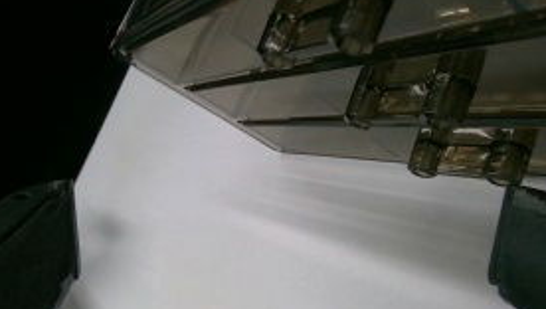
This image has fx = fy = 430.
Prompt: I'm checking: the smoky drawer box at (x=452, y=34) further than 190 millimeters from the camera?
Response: Nope

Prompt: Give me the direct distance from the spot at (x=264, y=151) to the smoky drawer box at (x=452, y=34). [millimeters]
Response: 172

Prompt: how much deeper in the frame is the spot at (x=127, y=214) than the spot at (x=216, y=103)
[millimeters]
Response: 189

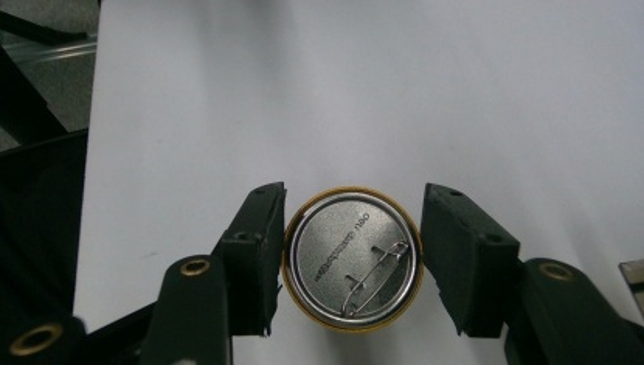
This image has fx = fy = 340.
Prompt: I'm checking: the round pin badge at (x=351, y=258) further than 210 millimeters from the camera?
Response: Nope

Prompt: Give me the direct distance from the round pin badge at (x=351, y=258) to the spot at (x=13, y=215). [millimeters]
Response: 303

